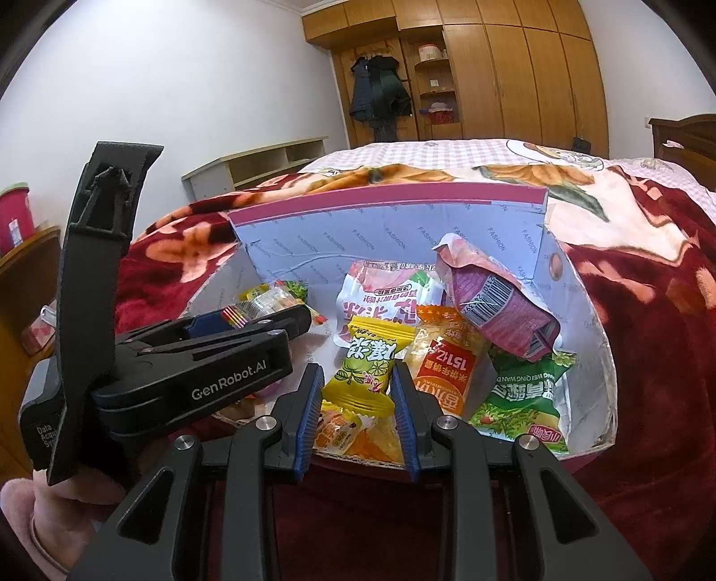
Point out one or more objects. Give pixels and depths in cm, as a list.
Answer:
- open cardboard box [403,233]: 20.6 cm
- white-pink pack [385,304]: 17.5 cm
- orange pack [448,371]: 12.5 cm
- purple bag [501,304]: 10.6 cm
- yellow lemon-candy pack [367,371]: 10.8 cm
- green pack [524,398]: 10.6 cm

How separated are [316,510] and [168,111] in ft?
6.146

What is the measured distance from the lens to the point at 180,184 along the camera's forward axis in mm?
1253

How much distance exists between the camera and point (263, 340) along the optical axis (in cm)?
10.3

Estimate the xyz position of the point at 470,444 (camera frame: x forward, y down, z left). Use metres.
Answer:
(0.064, 0.040, -0.031)

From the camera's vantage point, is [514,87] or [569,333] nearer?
[569,333]

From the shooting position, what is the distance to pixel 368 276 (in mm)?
192

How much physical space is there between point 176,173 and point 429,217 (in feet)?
5.430

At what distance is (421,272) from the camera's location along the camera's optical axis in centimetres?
18.1

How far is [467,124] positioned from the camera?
6.796 ft

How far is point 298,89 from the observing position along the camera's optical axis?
6.758 ft

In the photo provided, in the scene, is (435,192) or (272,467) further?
(435,192)

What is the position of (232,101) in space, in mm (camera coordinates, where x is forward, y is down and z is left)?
(1439, -1430, 909)

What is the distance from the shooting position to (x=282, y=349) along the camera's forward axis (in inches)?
4.29

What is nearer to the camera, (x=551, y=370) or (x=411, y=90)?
(x=551, y=370)

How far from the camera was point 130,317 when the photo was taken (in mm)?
242

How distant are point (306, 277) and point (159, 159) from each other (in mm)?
1539

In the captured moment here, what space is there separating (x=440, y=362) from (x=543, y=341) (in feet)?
0.175
